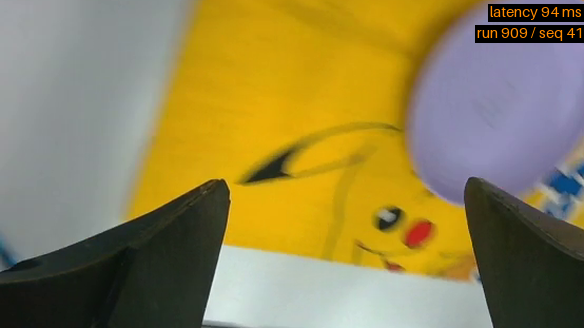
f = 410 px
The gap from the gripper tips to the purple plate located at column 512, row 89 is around 25.6 centimetres.
